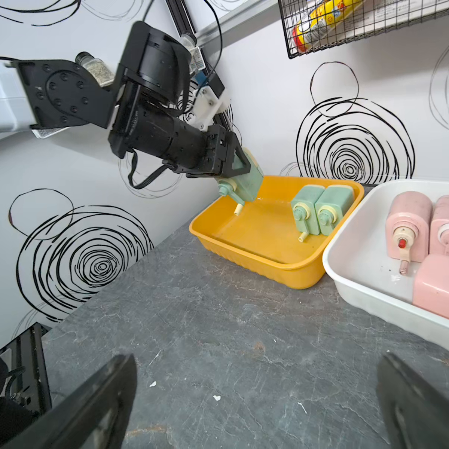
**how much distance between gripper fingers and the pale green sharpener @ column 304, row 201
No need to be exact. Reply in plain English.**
The Euclidean distance from the gripper fingertips to the pale green sharpener @ column 304, row 201 is 16 inches.

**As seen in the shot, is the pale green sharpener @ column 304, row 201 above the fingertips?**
Yes.

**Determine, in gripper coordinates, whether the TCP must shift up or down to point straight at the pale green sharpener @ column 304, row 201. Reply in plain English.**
To aim directly at the pale green sharpener @ column 304, row 201, the end effector must shift, in its own frame, down.

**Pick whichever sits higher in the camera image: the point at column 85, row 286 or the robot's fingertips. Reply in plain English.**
The point at column 85, row 286 is higher in the camera image.

